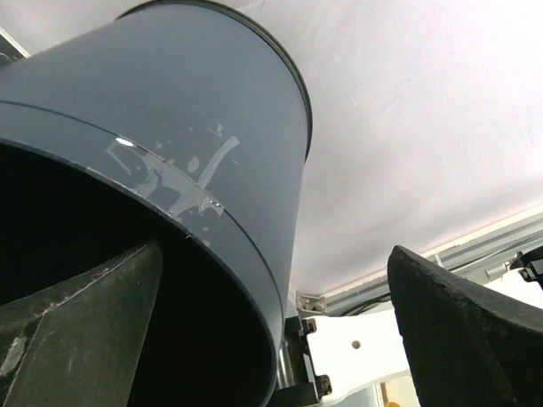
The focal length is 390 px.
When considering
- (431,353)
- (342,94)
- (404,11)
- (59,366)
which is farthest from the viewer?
(342,94)

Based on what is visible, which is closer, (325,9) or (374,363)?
(374,363)

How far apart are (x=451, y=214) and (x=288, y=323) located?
1.249 feet

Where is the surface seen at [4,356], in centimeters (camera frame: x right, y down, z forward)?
(-4.8, 2.7, 6.8)

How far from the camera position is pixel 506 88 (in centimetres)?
45.5

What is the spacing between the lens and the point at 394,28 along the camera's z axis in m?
0.412

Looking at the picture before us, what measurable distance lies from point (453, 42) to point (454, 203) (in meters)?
0.240

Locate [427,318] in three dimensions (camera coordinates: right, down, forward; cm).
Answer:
(4.6, 3.4, 11.1)

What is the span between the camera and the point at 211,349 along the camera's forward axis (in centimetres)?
22.1

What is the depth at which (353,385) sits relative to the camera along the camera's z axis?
0.950 ft

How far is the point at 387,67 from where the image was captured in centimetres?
43.9

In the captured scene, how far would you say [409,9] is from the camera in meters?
0.400

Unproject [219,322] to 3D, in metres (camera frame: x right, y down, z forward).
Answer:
(-0.030, 0.069, 0.224)

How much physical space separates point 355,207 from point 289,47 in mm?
252

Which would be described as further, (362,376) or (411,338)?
(362,376)

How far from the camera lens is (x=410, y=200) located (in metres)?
0.562

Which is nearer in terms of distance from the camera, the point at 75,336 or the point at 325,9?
the point at 75,336

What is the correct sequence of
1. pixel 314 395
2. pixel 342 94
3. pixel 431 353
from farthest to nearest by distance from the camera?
pixel 342 94
pixel 314 395
pixel 431 353

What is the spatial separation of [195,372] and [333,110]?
1.151ft

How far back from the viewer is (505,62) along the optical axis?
17.11 inches

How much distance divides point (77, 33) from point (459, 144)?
0.484 meters

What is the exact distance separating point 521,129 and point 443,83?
0.136 m

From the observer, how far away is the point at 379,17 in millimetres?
405
